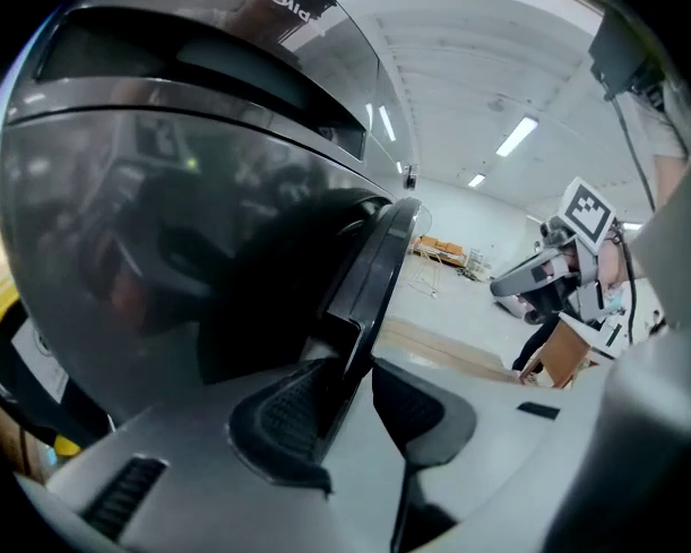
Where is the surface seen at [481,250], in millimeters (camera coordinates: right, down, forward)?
(4523, -874, 4770)

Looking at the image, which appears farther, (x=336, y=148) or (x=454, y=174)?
(x=454, y=174)

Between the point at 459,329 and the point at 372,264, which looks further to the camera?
the point at 459,329

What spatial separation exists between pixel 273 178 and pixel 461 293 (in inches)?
149.06

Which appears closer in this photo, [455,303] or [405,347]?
[405,347]

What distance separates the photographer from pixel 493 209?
4274 millimetres

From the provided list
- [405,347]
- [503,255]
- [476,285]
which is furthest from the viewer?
[503,255]

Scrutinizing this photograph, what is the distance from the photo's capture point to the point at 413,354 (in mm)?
1011

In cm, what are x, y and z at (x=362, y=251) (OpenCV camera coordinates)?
(1.0, -1.5, 10.3)

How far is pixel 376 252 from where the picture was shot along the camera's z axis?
0.10m

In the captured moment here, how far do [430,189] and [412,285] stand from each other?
13.120ft

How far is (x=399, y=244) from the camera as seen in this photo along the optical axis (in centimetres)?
10.4

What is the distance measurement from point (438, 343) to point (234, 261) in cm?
149.9

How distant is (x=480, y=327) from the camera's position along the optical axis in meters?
1.92

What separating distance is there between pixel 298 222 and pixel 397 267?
0.06 metres

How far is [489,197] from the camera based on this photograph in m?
4.23

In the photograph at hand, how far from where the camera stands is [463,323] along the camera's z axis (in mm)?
1926

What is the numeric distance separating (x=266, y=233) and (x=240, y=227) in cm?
1.4

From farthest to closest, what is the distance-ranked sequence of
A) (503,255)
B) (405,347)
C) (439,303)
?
(503,255), (439,303), (405,347)

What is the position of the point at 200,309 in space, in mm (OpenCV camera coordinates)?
(-64, 14, 61)

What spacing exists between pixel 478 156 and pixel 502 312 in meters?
3.25

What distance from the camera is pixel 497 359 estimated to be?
1195 millimetres

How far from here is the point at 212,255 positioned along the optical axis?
60mm
